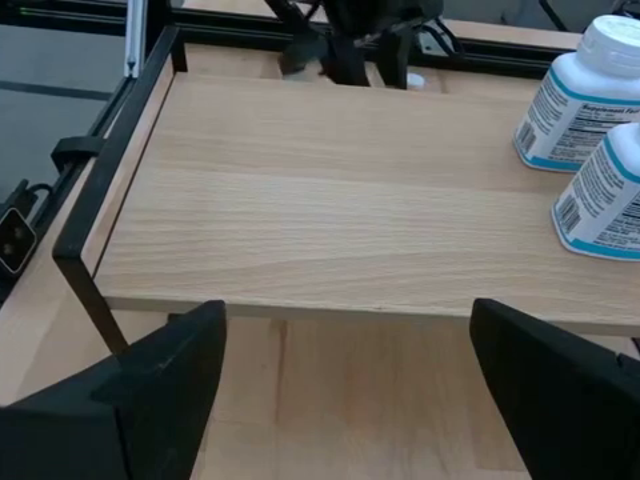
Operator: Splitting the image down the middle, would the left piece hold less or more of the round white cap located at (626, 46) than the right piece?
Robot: less
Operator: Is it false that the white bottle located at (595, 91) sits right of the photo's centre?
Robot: no
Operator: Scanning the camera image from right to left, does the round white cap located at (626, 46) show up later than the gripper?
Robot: no
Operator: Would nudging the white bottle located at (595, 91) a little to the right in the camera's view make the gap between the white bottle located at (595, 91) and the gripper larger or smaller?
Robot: larger
